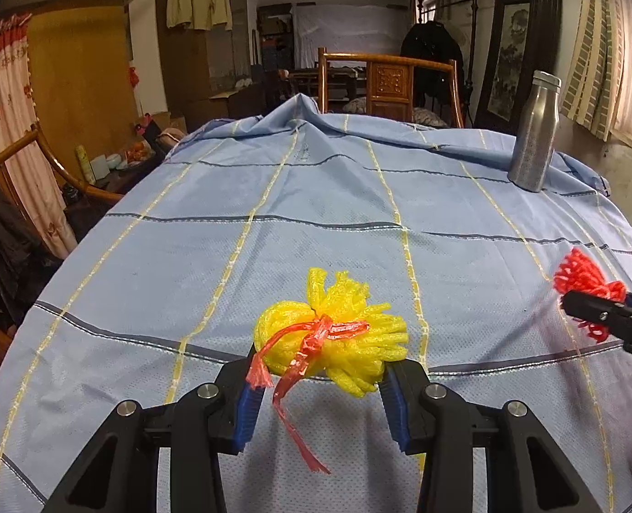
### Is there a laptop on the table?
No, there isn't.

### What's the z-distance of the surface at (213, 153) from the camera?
Somewhere near 462 millimetres.

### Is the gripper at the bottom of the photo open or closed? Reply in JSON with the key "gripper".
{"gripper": "open"}

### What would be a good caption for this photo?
A gripper's two black jaws sit on either side of a yellow bundle at a table with a blue checked cloth.

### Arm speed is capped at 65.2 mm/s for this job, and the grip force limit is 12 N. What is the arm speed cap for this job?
65.2 mm/s

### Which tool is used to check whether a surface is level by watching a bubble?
A spirit level

